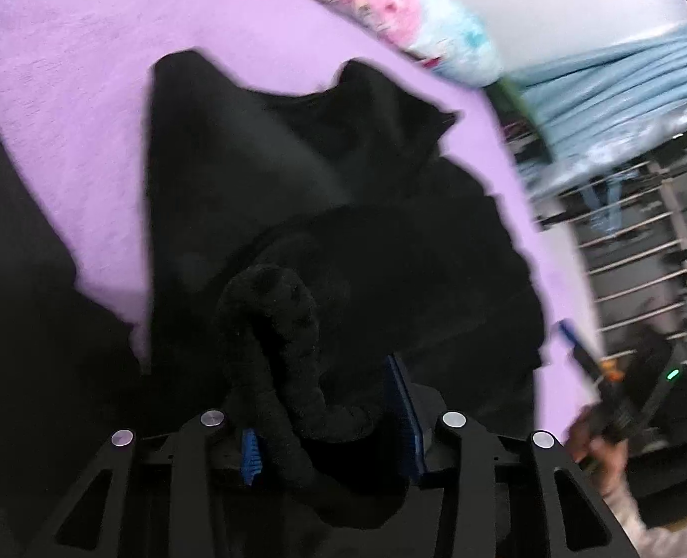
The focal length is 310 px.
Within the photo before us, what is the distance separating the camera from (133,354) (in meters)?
0.110

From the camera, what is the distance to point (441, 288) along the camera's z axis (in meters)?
0.260

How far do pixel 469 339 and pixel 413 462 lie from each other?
0.768ft

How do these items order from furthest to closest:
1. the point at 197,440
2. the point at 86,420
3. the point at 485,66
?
the point at 485,66 → the point at 86,420 → the point at 197,440

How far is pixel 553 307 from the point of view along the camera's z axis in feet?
1.997

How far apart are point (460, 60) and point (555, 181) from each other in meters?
0.673

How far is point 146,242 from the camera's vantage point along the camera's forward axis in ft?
0.429

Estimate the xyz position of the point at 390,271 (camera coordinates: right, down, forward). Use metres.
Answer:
(0.033, -0.005, 0.214)

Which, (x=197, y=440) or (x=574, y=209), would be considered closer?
(x=197, y=440)

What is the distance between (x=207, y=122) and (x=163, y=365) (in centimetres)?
12.0

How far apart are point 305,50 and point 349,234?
0.301 m

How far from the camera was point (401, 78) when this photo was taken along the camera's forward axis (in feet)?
1.716

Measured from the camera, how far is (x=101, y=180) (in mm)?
120

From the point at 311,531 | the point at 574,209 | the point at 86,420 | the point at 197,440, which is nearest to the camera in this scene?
the point at 197,440

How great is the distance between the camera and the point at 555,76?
0.950m

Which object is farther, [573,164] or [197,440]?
[573,164]

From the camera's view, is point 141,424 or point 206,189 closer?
point 141,424

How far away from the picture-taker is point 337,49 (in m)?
0.379

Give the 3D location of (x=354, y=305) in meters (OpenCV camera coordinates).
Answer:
(0.007, 0.016, 0.186)

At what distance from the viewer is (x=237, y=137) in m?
0.142

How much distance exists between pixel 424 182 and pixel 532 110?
128.6 cm

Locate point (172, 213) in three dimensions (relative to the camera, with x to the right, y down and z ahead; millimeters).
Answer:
(-81, -32, 129)

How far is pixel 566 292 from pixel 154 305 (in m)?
0.932
